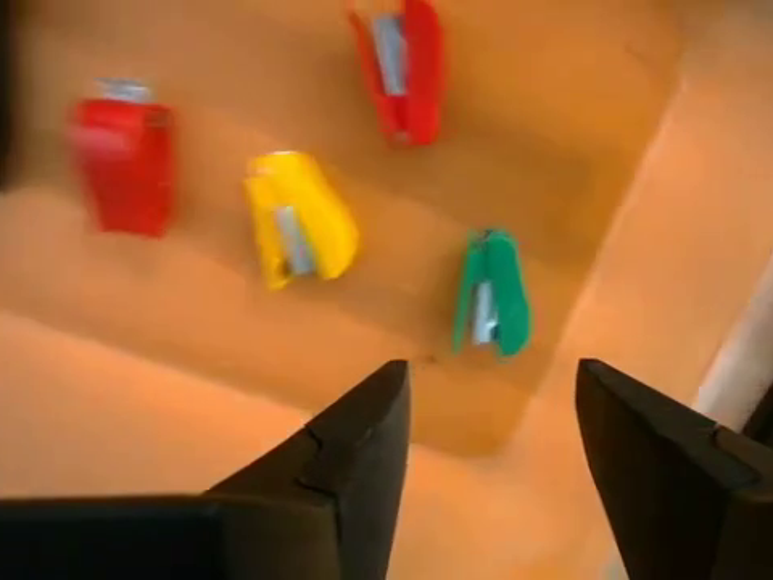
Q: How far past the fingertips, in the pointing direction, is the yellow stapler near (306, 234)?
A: 5 cm
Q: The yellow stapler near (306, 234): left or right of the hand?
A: left
